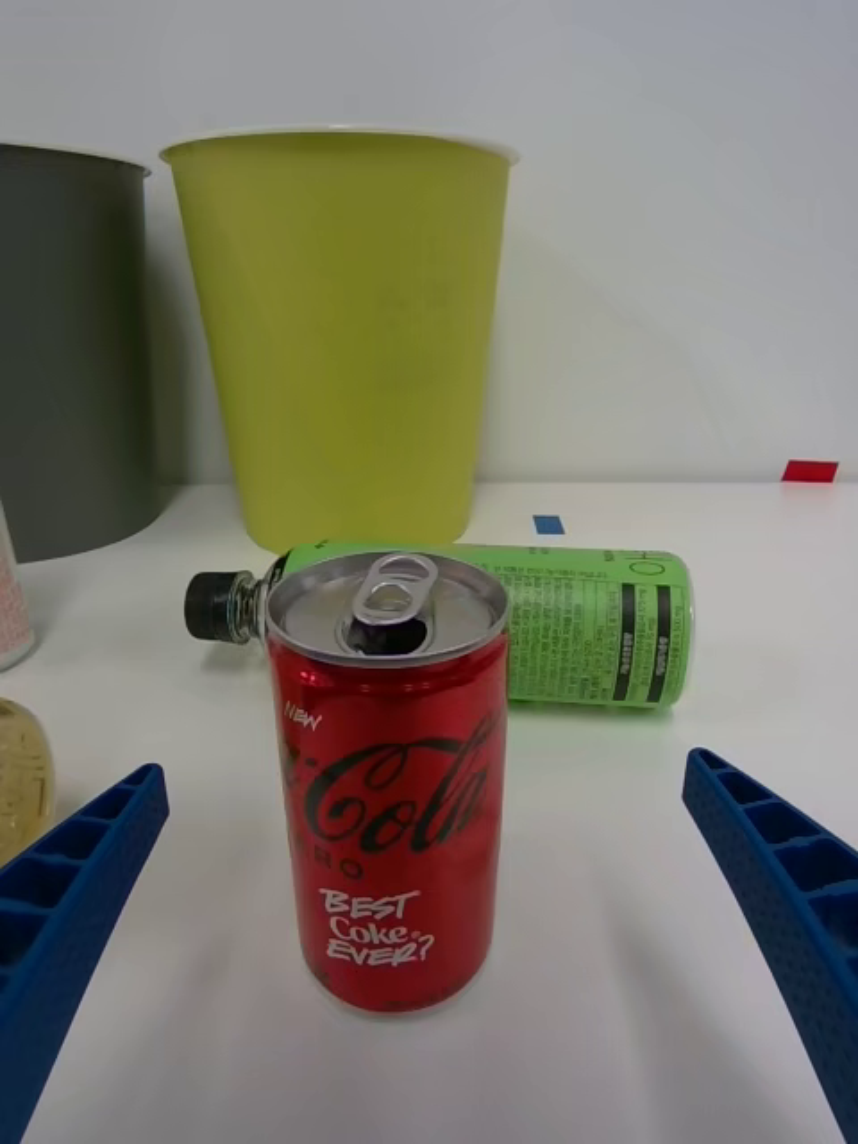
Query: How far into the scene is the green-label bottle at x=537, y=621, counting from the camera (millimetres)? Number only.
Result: 265
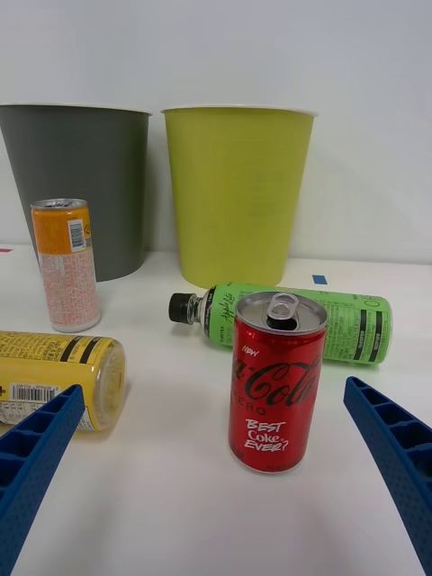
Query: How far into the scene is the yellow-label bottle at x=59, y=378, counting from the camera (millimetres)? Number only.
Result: 220
